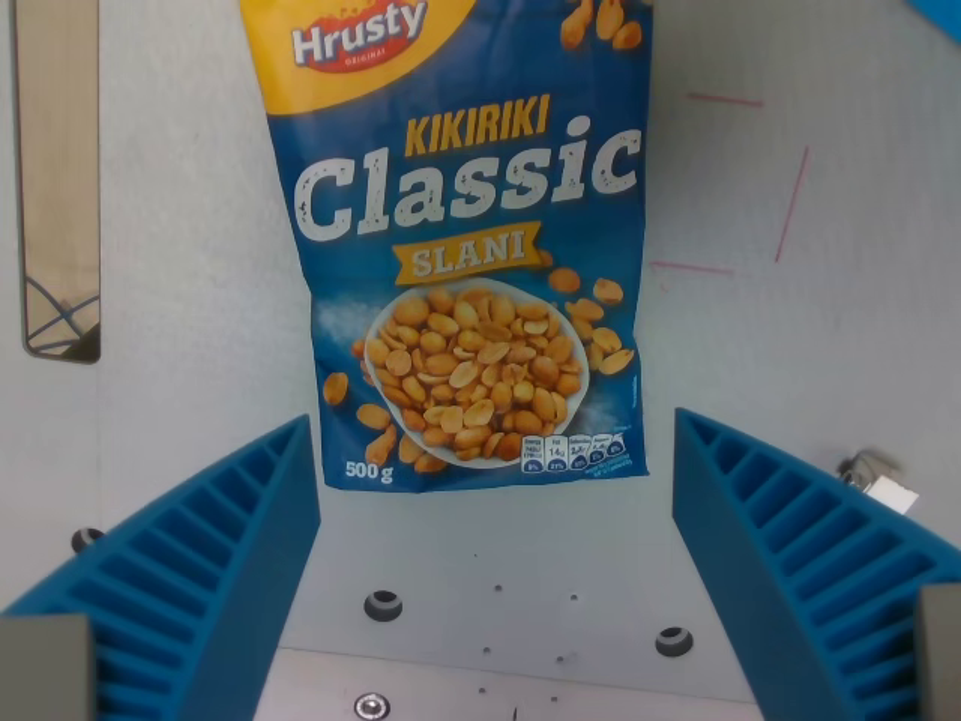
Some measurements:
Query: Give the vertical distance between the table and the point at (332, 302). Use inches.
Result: 1.1 inches
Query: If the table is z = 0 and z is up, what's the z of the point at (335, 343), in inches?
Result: 0.8 inches
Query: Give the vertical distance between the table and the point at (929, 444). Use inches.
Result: 0.0 inches
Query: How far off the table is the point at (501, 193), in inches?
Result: 1.6 inches
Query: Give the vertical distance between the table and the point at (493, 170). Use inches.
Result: 1.6 inches
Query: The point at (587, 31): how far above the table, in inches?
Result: 1.7 inches
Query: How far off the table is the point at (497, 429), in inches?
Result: 1.1 inches
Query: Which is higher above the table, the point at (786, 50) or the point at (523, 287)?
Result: the point at (523, 287)
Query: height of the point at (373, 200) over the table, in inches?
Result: 1.4 inches
